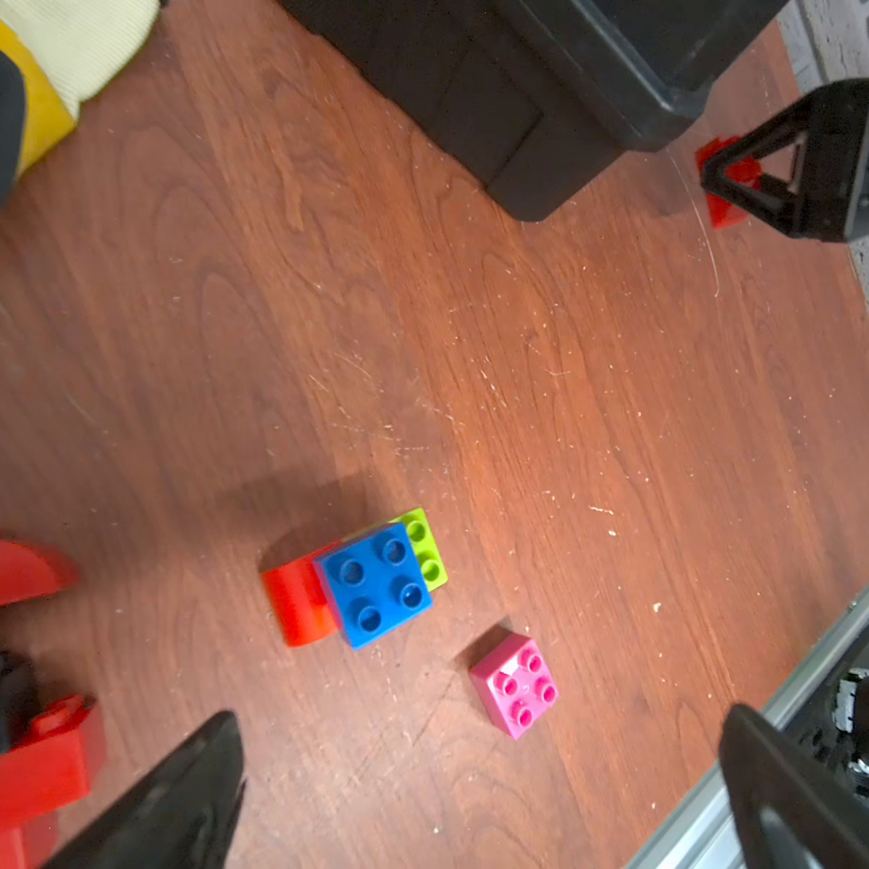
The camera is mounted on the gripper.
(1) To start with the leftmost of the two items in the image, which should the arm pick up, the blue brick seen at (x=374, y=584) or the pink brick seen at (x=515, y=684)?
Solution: the blue brick
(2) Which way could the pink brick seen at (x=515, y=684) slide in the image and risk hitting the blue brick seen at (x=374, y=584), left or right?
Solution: left
